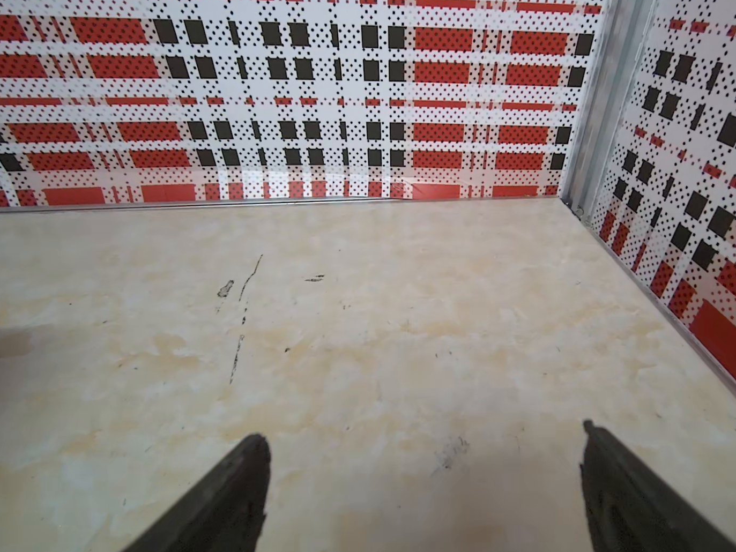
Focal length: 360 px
**Question:** camera distance: the spot at (581,184) less than the spot at (691,319)?
**Answer:** no

**Question:** Compute the depth of the spot at (389,126) in camera coordinates. Report lengths in millimetres. Digits only.
**Answer:** 454

**Question:** Estimate the distance that separates the spot at (389,126) and the spot at (21,359). Report lengths in millimetres. Digits only.
**Answer:** 391

**Question:** is the spot at (71,502) nearer to camera compared to the spot at (21,359)
**Answer:** yes

**Question:** Depth to the spot at (322,396), please. Report lengths in millimetres. Digits only.
**Answer:** 247

